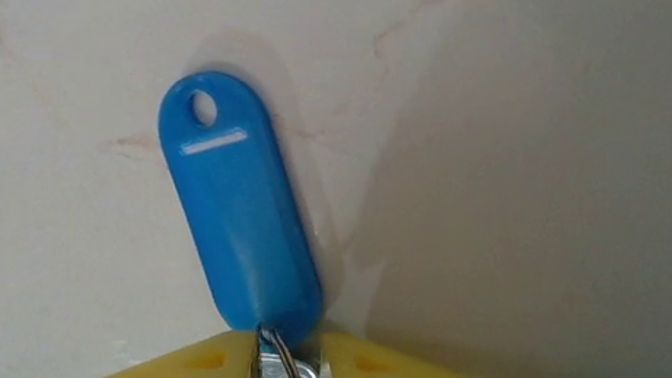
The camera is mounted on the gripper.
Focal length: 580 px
Operator: In which direction and by how much should the end effector translate sideways to align with the keys seen at (239,213) (millimetres)? A rough figure will do.
Robot: 8 mm left
Operator: How far does the keys seen at (239,213) lie from the point of view of this shot?
(A) 58 mm
(B) 37 mm
(C) 92 mm
Robot: C
Operator: Determine the vertical component, in the gripper camera image, of the keys seen at (239,213)'s offset from the gripper's pointing line.
(A) 22 mm down
(B) 22 mm up
Robot: B
